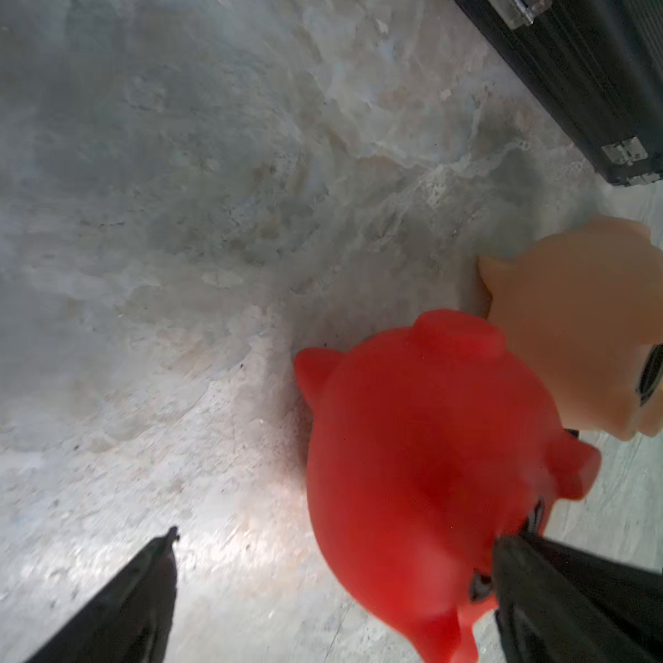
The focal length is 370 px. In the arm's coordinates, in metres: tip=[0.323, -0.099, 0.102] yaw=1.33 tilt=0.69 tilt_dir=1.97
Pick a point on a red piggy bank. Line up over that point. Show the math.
Red piggy bank: at (445, 454)
Where the gripper would land: (221, 441)
Offset right in the picture ~ 0.045 m
Offset up in the picture ~ 0.013 m (measured in the arm's xy plane; from this camera angle, the point appears below the landing spot)
Picture right, in the arm's axes = (cos(yaw), sin(yaw)) = (cos(1.33), sin(1.33)) = (0.238, 0.971)
Picture up, in the arm's axes = (-sin(yaw), cos(yaw)) = (-0.971, 0.238)
Move = offset right * picture right + offset up * picture up = 0.045 * (0.238, 0.971) + 0.013 * (-0.971, 0.238) = (-0.002, 0.047) m
Goal = tip + move = (0.323, -0.099) + (-0.002, 0.047) = (0.321, -0.052) m
Length of the move = sqrt((-0.002)**2 + 0.047**2) = 0.047 m
Lined up before the move (within 0.02 m)? 0.047 >= 0.02, so no
